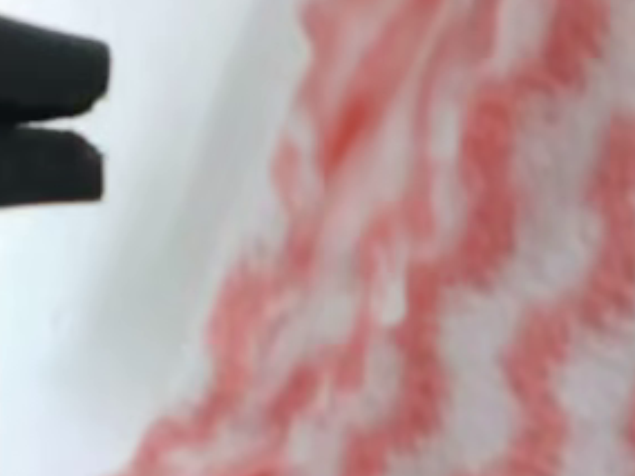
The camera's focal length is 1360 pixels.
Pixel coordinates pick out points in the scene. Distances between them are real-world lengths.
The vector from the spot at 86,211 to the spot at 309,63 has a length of 3.7 cm.
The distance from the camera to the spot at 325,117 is 17.6 cm.
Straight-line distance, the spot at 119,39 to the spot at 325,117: 3.0 cm.
